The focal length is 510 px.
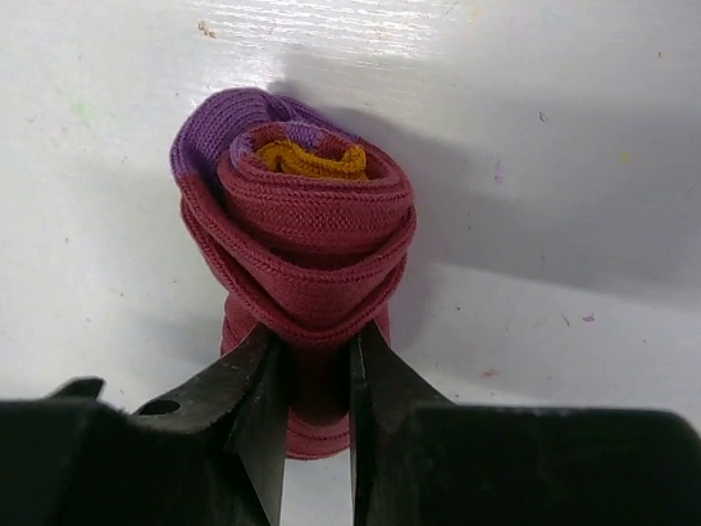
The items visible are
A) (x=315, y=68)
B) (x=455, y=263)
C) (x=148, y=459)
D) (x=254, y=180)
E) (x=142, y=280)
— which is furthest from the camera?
(x=142, y=280)

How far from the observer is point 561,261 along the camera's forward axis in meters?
0.150

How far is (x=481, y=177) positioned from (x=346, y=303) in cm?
5.7

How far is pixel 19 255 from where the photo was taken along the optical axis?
233mm

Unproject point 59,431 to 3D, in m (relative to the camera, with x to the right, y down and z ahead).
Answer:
(-0.019, 0.011, 0.033)

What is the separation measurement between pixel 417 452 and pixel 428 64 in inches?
4.63

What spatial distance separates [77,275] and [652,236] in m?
0.226

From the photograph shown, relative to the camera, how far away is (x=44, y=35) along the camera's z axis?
162mm

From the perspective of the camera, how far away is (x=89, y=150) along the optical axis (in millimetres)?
183

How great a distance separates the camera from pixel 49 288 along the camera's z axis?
239 millimetres

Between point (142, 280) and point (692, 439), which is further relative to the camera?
point (142, 280)

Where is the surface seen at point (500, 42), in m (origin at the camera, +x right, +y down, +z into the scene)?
(0.037, -0.054, 0.123)

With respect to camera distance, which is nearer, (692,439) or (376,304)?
(692,439)

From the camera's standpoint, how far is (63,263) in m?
0.226

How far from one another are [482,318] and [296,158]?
86 mm

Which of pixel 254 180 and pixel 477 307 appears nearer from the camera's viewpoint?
pixel 254 180

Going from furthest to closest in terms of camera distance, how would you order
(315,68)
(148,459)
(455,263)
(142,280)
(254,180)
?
(142,280), (455,263), (315,68), (254,180), (148,459)

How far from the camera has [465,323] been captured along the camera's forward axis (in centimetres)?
17.3

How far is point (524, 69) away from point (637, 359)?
0.098 meters

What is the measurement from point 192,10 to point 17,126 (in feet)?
0.317

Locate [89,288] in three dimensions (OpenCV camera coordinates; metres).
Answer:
(-0.121, 0.012, 0.230)

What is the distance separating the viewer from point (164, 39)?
0.149 meters

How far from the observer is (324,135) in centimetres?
12.8
